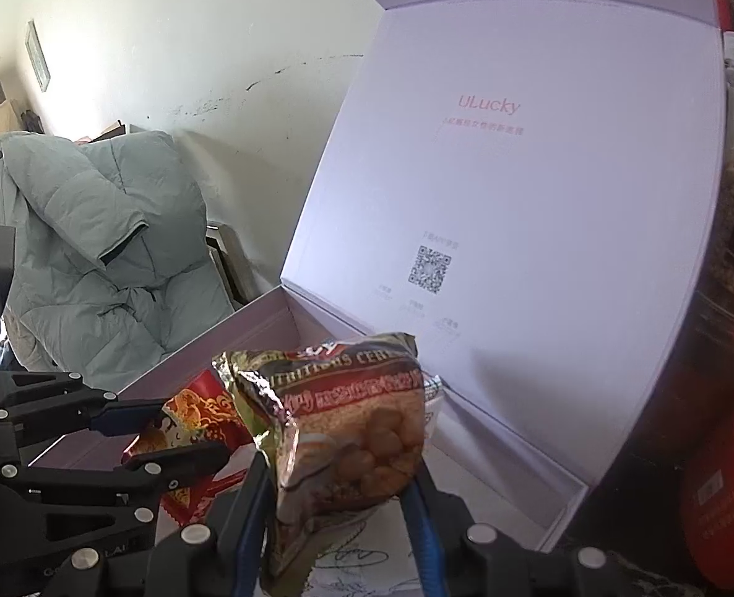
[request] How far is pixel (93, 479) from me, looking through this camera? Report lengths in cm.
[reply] 10.1 centimeters
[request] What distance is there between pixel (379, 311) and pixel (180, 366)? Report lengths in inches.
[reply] 5.2 inches
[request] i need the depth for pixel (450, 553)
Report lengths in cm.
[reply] 6.4 centimeters
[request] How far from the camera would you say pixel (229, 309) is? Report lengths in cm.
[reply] 75.6 centimeters
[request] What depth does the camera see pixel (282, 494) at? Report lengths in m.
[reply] 0.082 meters
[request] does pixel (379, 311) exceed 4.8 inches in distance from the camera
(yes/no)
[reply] yes
